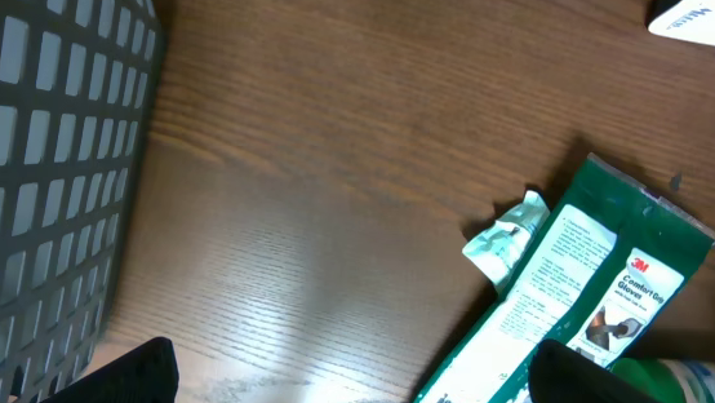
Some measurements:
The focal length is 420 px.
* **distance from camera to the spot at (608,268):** 34.3 centimetres
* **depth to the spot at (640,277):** 34.8 centimetres
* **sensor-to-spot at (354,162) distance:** 37.1 centimetres
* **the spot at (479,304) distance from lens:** 38.9 centimetres
